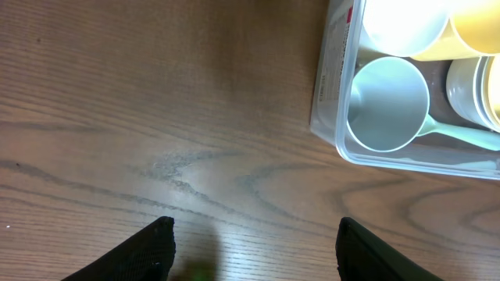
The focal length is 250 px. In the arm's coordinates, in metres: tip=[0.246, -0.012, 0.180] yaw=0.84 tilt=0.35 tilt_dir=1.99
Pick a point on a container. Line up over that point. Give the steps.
Container: at (438, 154)
Where the gripper would land: (226, 147)
Gap right in the image ≈ 0.261 m
Gap up in the image ≈ -0.011 m
Image right, in the arm's axes = (cos(yaw), sin(yaw)) = (cos(0.84), sin(0.84)) = (0.667, 0.745)
Image up, in the arm's axes = (-sin(yaw), cos(yaw)) = (-0.745, 0.667)
Move = gap right * image right + gap up * image up = 0.261 * (0.667, 0.745) + (-0.011) * (-0.745, 0.667) = (0.182, 0.187) m
Goal = tip + move = (0.246, -0.012) + (0.182, 0.187) = (0.428, 0.175) m
Length of the move = sqrt(0.182^2 + 0.187^2) = 0.261 m
Lined up to begin with (within 0.02 m)? 0.261 >= 0.02, so no
